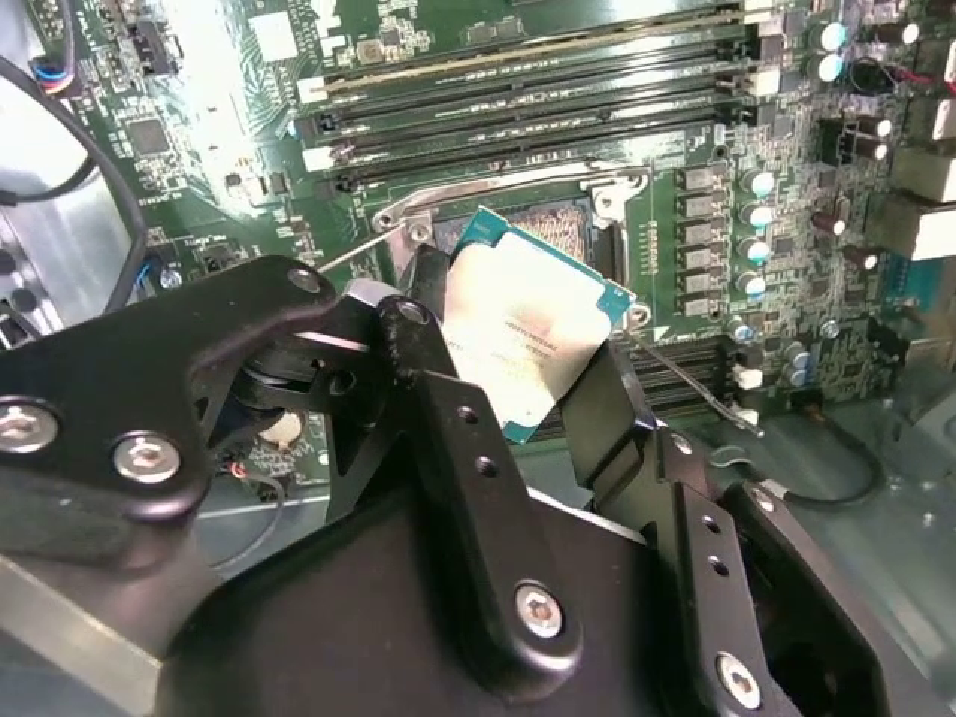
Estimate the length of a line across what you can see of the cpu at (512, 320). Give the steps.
True span ≈ 4.3 cm
Edges: (448, 270), (580, 373)
Span in pixels = √((580 − 448)² + (373 − 270)²) = 167 px
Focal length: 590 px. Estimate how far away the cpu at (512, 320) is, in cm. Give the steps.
Depth = focal length × true span ÷ span in pixels = 590 × 4.3 ÷ 167 = 15.2 cm
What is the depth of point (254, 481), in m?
0.284
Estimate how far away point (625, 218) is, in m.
0.225
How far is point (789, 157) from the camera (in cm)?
22.0
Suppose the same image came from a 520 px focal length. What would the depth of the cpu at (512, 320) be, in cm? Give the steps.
Depth = focal length × true span ÷ span in pixels = 520 × 4.3 ÷ 167 = 13.4 cm
